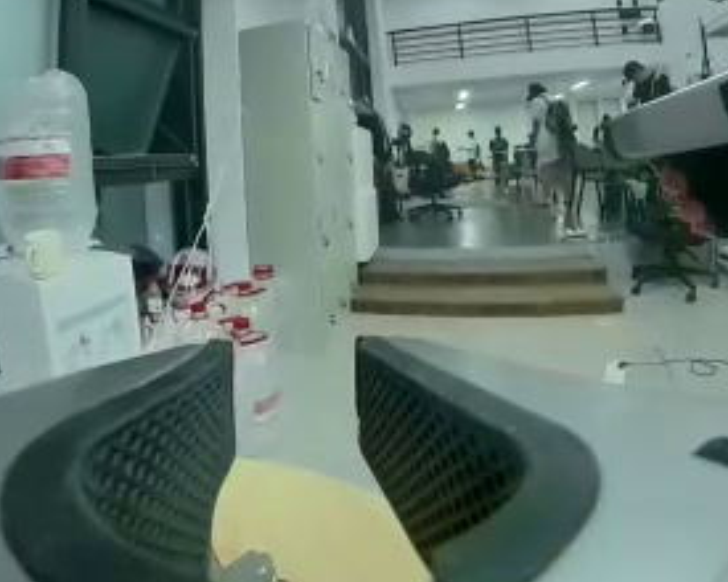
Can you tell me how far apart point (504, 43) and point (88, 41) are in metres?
5.69

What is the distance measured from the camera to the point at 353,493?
449 mm

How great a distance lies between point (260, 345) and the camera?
137.7 centimetres

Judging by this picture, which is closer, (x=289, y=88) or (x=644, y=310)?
(x=289, y=88)

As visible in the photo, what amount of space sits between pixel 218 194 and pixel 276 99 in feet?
2.05

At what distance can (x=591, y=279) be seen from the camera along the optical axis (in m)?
2.65

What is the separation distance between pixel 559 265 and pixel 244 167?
2.16 metres

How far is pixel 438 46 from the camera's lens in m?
4.95

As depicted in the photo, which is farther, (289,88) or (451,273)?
(451,273)

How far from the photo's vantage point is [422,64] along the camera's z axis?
5059 millimetres

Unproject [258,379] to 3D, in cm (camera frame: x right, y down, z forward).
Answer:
(-35.0, 31.3, 138.8)

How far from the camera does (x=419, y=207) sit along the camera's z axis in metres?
4.70

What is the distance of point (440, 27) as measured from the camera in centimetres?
492.1

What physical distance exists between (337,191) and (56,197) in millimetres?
1709

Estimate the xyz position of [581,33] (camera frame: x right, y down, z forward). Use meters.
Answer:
(3.679, -3.778, 5.265)

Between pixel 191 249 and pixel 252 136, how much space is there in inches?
26.76

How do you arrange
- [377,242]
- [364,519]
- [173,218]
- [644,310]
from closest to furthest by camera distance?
1. [364,519]
2. [173,218]
3. [644,310]
4. [377,242]

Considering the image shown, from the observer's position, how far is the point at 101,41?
50.04 inches

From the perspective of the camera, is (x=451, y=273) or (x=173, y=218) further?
(x=451, y=273)

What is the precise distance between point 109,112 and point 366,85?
12.910 ft

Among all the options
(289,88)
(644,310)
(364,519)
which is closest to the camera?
(364,519)

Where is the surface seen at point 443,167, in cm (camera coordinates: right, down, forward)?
(98.6, -142.7, 468.9)

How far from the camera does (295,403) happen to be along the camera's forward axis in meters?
1.75
